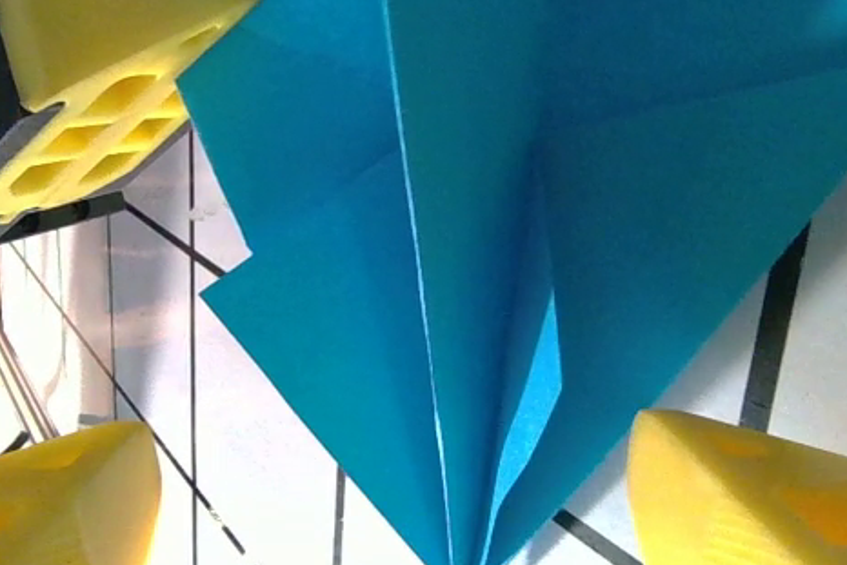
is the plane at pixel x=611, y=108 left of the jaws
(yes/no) no
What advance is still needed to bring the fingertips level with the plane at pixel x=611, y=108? The plane at pixel x=611, y=108: 21 millimetres.
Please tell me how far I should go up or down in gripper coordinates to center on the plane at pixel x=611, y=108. It's 40 millimetres up.
